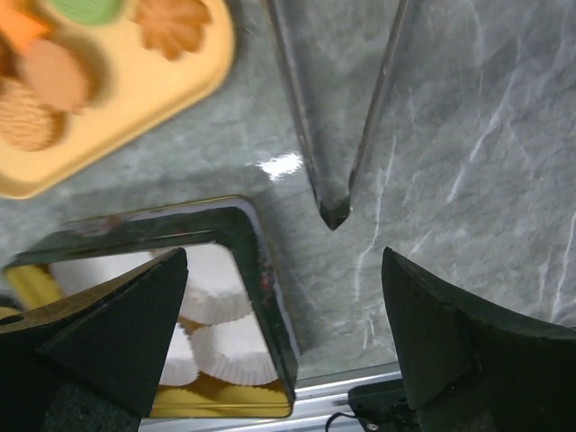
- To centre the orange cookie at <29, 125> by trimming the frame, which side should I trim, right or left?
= right
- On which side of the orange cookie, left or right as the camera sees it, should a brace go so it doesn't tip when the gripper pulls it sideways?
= right
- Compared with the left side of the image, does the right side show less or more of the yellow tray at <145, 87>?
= less
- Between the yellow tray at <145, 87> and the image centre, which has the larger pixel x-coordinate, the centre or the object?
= the centre
